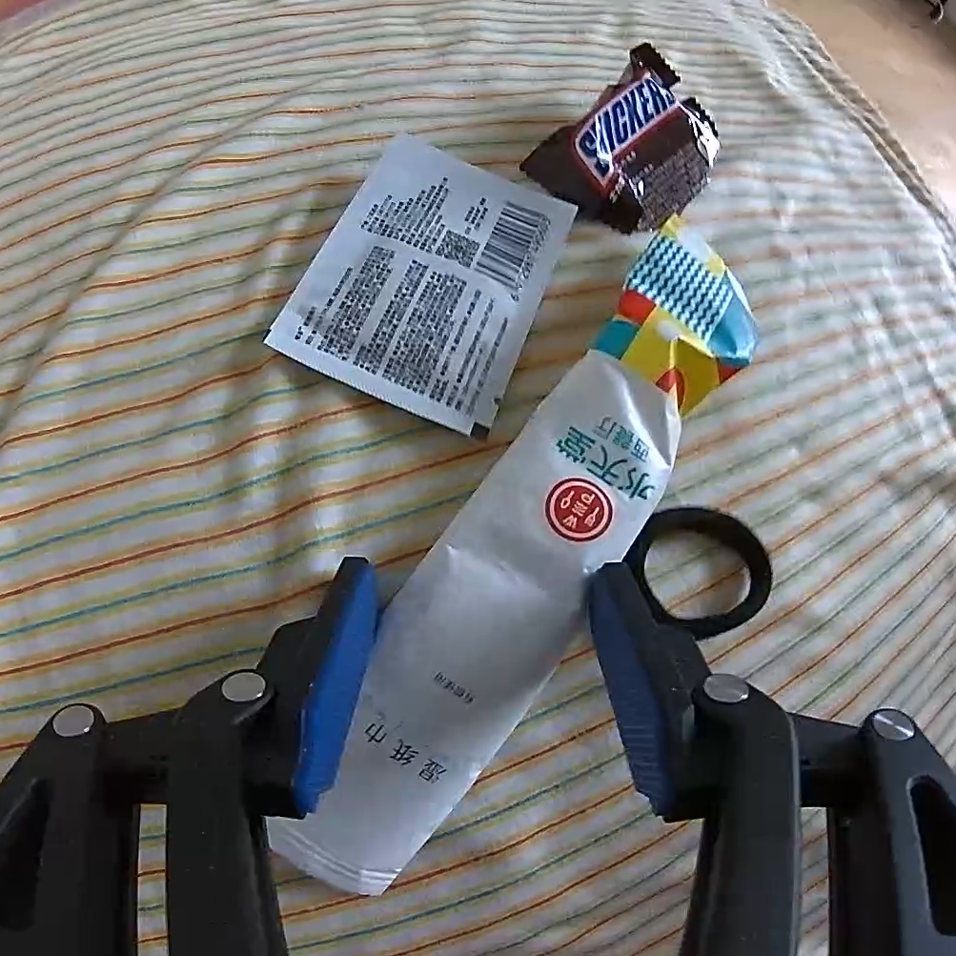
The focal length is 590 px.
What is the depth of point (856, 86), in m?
0.280
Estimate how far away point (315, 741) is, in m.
0.070
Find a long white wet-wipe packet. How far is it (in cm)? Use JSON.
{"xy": [477, 637], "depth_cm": 11.4}
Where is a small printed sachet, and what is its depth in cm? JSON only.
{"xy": [424, 294], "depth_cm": 14.8}
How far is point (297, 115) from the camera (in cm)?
16.7
